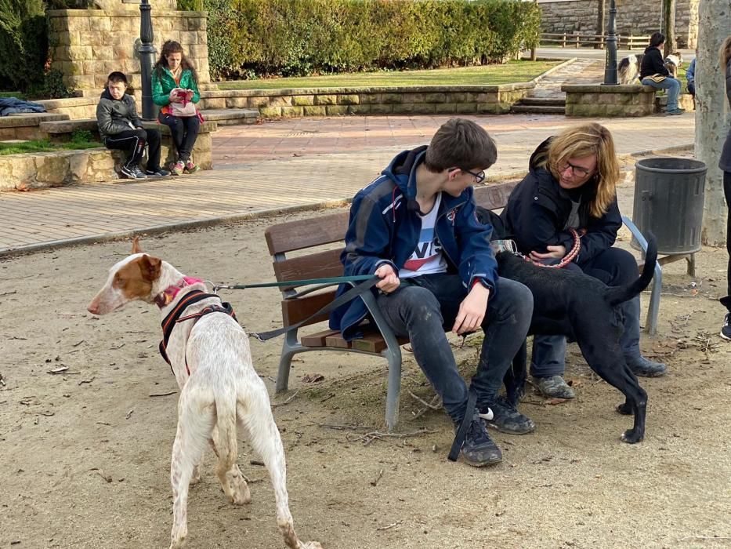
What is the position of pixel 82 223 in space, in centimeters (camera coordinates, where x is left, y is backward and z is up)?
(278, -862, 50)

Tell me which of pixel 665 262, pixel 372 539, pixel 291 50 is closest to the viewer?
pixel 372 539

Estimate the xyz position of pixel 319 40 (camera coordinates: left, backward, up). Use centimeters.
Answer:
(130, -2473, 660)

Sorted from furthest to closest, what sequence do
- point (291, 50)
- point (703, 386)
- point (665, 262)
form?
point (291, 50), point (665, 262), point (703, 386)

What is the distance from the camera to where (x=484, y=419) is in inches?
159

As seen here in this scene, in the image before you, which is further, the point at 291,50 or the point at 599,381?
the point at 291,50

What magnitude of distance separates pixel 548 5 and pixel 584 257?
161 feet

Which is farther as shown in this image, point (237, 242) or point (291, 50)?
point (291, 50)

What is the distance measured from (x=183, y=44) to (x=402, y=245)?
15469 mm

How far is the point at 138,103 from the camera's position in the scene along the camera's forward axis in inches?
688

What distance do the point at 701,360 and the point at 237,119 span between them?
14.5 m

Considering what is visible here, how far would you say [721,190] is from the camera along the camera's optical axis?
7.34 m

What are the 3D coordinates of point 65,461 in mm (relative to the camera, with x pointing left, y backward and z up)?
(1339, -3910, -834)

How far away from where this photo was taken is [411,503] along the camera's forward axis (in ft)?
11.2

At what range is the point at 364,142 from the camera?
14.9 metres

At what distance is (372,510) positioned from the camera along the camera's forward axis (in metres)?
3.39

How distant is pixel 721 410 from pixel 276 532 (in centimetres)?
230

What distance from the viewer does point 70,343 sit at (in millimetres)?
5488

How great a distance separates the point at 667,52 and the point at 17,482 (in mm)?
30169

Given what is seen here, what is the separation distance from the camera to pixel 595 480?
356 cm

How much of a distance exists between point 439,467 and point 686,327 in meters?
2.56

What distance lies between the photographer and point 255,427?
3018mm

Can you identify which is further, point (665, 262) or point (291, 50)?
point (291, 50)
